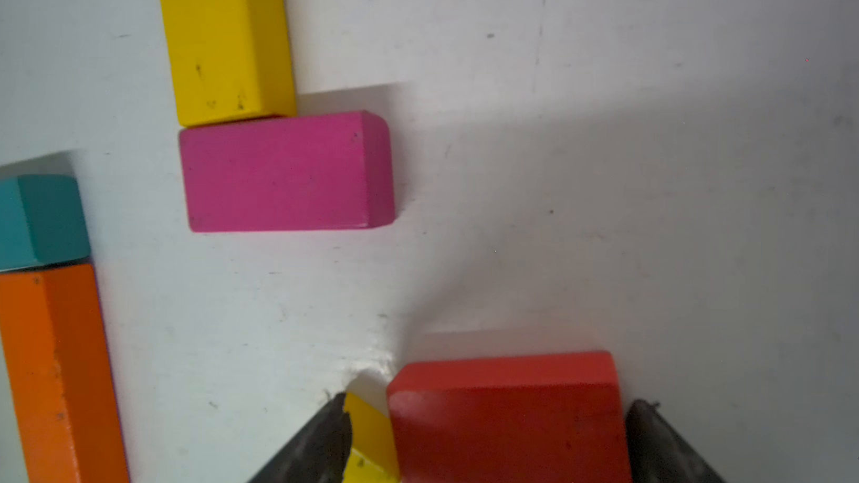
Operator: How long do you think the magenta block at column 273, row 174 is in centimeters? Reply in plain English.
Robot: Lengthwise, the magenta block at column 273, row 174 comes in at around 6.1 cm.
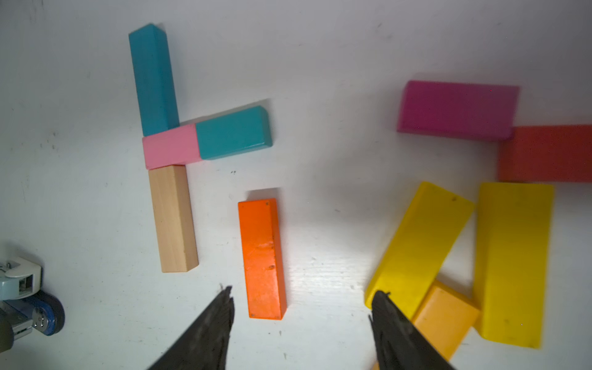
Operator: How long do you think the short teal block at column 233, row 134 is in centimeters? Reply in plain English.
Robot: Lengthwise, the short teal block at column 233, row 134 comes in at around 6.1 cm.
